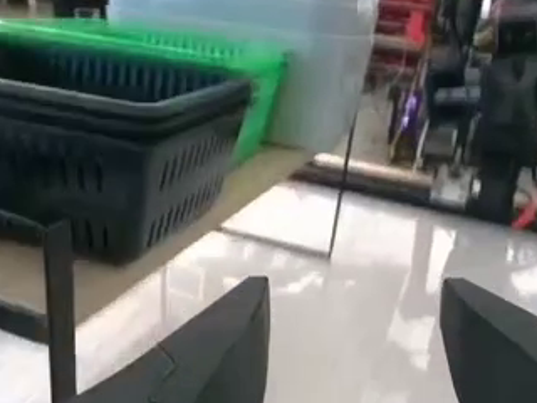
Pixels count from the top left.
how much do we translate the arm in the plane normal to the approach direction to target the black basket at (93, 165)
In cm, please. Format: JSON Positive means left and down. Answer: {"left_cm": 8.9, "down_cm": -0.1}
From the camera, how far is the black basket at (93, 165) in cm? Format: JSON Answer: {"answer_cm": 19.9}
